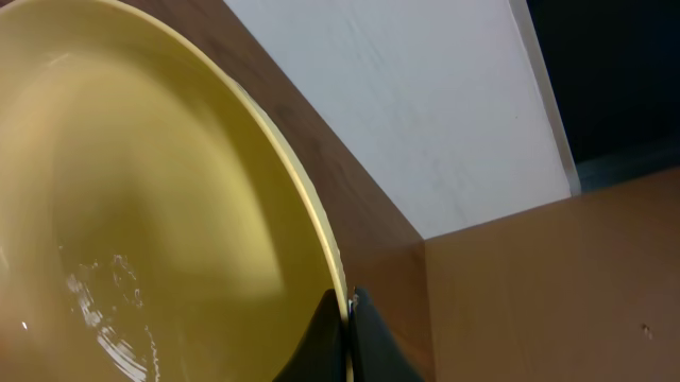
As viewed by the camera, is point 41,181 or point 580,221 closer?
point 41,181

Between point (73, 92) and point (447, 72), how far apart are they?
1.867ft

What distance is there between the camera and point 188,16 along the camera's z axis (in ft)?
1.478

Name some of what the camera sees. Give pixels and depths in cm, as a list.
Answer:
- pale yellow plate [139, 202]: 13.5 cm

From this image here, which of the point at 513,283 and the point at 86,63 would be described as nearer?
the point at 86,63

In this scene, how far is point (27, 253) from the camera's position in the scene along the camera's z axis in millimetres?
143

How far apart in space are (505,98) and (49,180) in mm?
670

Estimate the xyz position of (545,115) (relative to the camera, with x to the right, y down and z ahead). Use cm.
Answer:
(39.9, -14.3, 65.5)

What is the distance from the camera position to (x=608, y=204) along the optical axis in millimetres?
733

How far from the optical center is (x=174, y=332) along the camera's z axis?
0.138m

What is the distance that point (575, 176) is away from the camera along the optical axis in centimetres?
76.4

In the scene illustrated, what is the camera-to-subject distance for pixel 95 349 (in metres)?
0.146

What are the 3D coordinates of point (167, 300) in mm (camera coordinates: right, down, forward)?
(-69, 45, 139)

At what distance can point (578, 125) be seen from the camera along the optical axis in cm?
67.6

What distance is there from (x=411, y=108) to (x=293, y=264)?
0.581 meters

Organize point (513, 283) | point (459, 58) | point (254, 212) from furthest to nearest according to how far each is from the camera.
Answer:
1. point (513, 283)
2. point (459, 58)
3. point (254, 212)

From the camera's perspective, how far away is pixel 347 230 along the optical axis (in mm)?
606

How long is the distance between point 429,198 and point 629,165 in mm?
428
